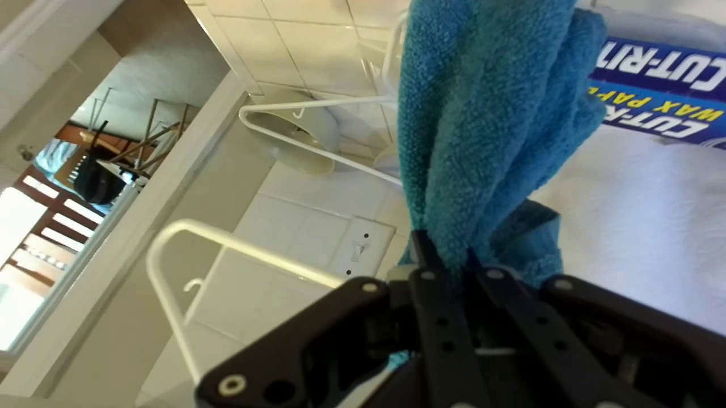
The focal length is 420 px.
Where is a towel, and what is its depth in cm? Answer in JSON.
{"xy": [482, 118], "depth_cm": 13.6}
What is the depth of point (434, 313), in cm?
10.1
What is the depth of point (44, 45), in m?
1.278
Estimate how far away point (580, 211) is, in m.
0.395
